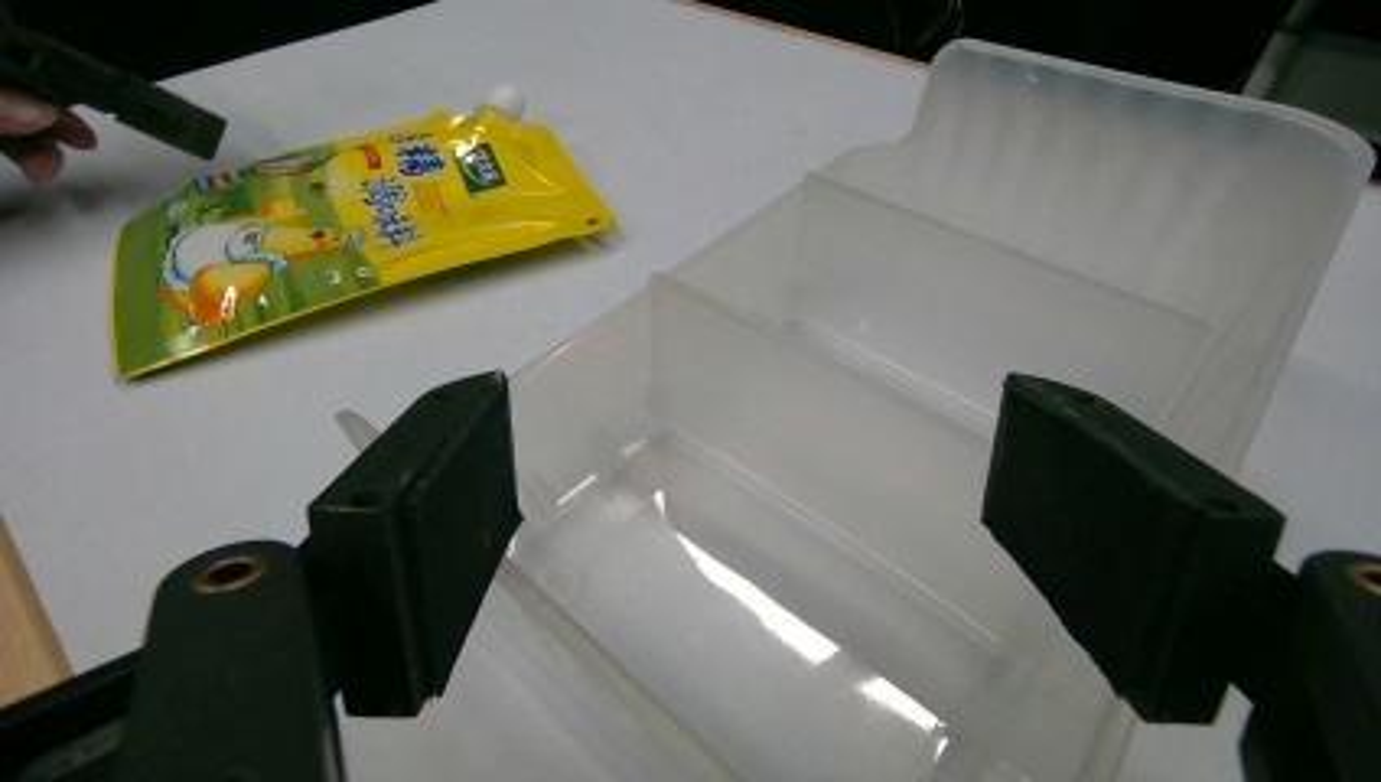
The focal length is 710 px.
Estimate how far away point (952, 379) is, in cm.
23.9
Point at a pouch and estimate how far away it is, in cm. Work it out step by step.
Pixel: (340, 229)
Endpoints: (111, 294), (569, 153)
Span in pixels = √((569 - 111)² + (294 - 153)²) = 479 px
Physical span ≈ 20.3 cm
Depth = focal length · physical span / span in pixels = 710 · 20.3 / 479 = 30.1 cm
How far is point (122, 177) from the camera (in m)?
0.374
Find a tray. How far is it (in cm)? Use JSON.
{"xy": [1141, 148], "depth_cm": 21.8}
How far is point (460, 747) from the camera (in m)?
0.168
